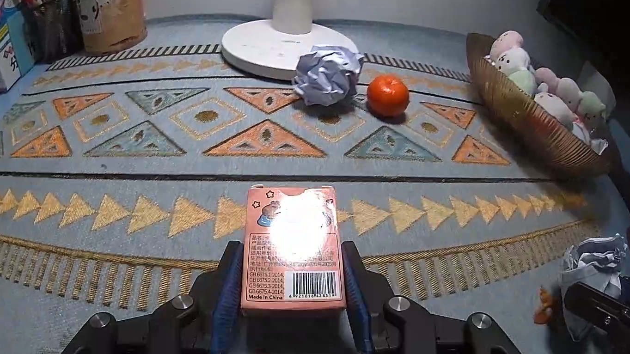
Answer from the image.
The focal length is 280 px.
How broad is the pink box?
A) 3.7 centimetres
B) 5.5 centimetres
A)
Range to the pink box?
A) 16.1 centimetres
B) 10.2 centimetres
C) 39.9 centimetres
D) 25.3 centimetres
B)
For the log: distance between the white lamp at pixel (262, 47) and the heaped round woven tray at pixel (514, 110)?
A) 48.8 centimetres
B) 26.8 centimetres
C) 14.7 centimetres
B)
